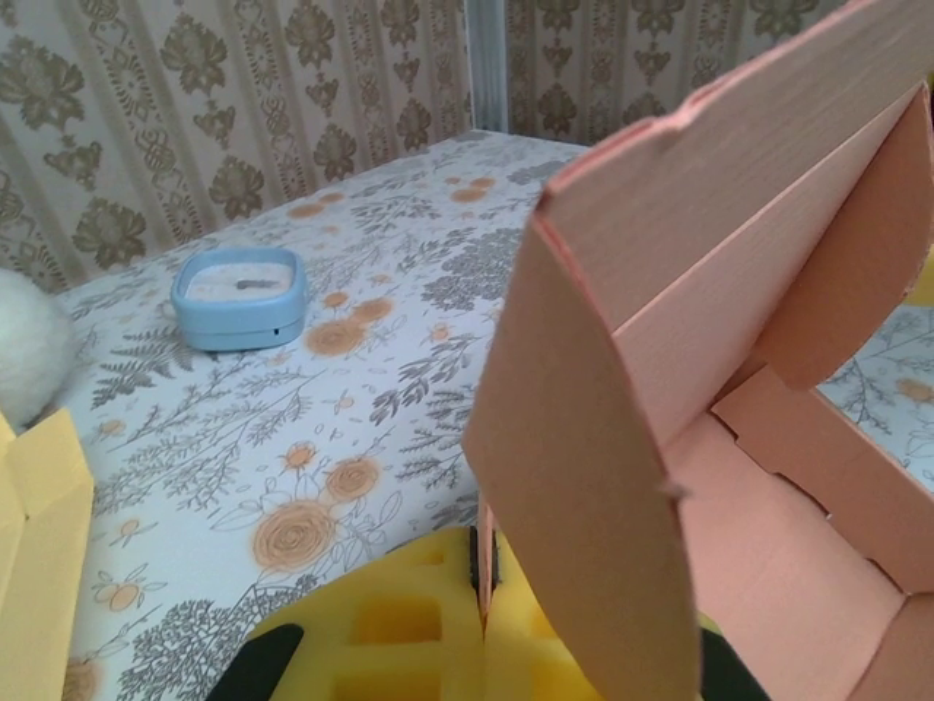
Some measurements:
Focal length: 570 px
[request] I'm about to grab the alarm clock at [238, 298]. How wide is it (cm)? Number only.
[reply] 8.7
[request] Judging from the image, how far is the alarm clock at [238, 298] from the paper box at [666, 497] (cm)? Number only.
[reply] 41.6
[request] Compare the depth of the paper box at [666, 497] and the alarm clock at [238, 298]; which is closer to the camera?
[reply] paper box
